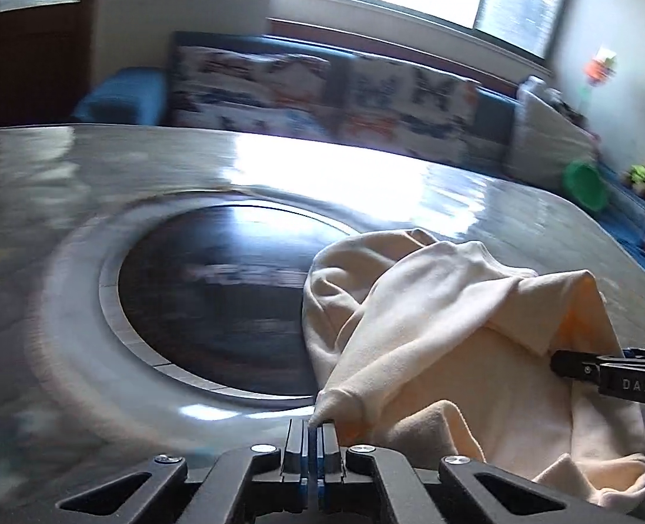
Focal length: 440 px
Please report the distance between the lens and the spot at pixel 67,273. I need it in metres. Digits only. -> 0.30
From this vantage point, how far off is the spot at pixel 381,3? I need it in metres. Digits only. -> 2.38
I need to know: is the spot at pixel 381,12 nearer the camera than the spot at pixel 174,133 is? Reply YES or NO. -> NO
Which of the spot at pixel 411,1 or the spot at pixel 24,344 is the shorter distance from the camera? -> spot at pixel 24,344
i need the depth for the spot at pixel 644,148
I need it in metres. Digits only. -> 2.00
In three-dimensional space, how far apart are the spot at pixel 381,12 and the spot at pixel 67,273? I need it in metres. Digits only. -> 2.60
